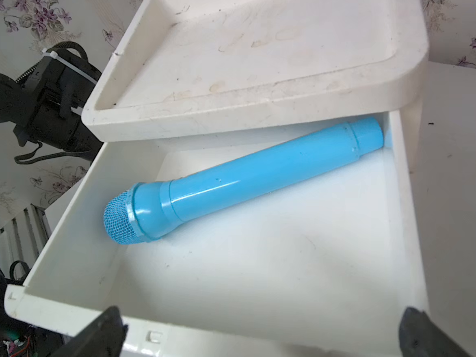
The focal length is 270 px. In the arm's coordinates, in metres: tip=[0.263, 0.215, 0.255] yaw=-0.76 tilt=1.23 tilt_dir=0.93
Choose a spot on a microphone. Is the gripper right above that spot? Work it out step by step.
Microphone: pixel (144, 213)
Going straight down, the gripper lands at: (278, 342)
Gap right in the image: about -0.111 m
Gap up in the image: about 0.094 m
Image right, in the arm's axes = (cos(yaw), sin(yaw)) = (cos(-0.76), sin(-0.76)) = (0.725, -0.689)
Image up, in the arm's axes = (-sin(yaw), cos(yaw)) = (0.689, 0.725)
Move = gap right * image right + gap up * image up = -0.111 * (0.725, -0.689) + 0.094 * (0.689, 0.725) = (-0.016, 0.145) m
Target = tip + move = (0.263, 0.215) + (-0.016, 0.145) = (0.247, 0.360) m
Length of the move = sqrt((-0.016)^2 + 0.145^2) = 0.146 m
Lined up (within 0.02 m)? 0.146 >= 0.02, so no
